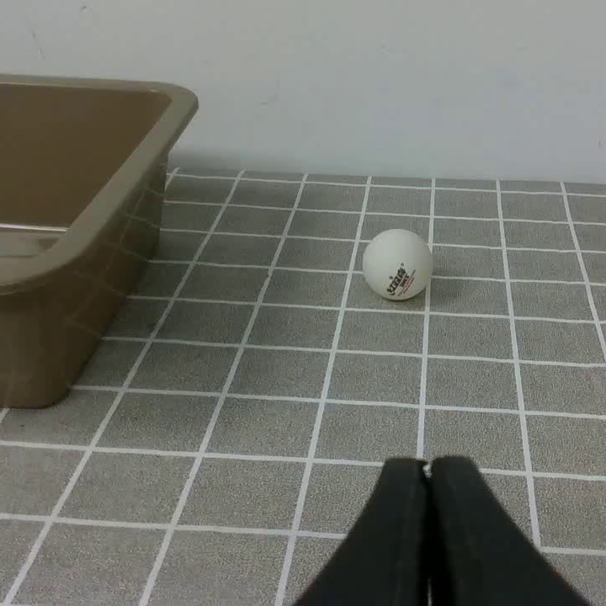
The ball at pixel (x=397, y=263) measures 1.7 inches across.
Between the box at pixel (x=60, y=260) and the ball at pixel (x=397, y=263), the object deeper in the scene is the ball.
